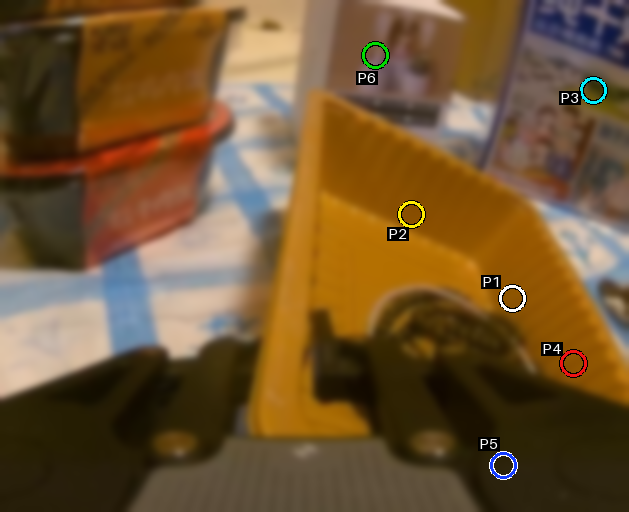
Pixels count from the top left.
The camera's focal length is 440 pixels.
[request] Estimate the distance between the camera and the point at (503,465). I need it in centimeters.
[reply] It's 5.5 centimetres away.
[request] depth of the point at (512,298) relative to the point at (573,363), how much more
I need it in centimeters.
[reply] By about 7.4 centimetres.
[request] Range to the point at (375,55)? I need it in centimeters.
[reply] About 36.2 centimetres from the camera.
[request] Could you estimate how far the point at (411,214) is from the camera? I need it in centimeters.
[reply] The point at (411,214) sits about 34.0 centimetres away.
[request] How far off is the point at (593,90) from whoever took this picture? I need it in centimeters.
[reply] It's about 39.0 centimetres away.
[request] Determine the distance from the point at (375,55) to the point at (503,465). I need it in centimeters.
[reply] I get 37.3 centimetres.
